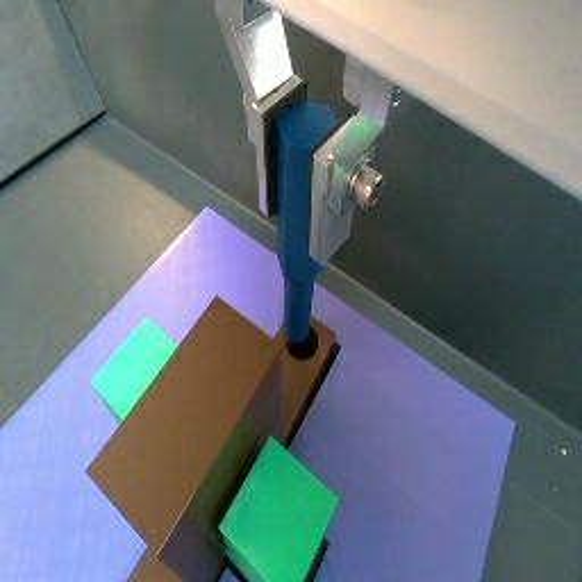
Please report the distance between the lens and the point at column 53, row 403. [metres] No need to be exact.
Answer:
0.19 m
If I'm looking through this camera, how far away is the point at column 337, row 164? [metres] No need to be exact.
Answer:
0.11 m
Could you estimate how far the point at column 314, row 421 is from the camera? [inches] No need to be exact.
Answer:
8 in
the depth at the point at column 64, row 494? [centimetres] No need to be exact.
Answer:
17 cm
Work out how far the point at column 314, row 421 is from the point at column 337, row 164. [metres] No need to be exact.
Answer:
0.12 m
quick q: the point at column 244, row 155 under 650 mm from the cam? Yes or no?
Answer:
yes
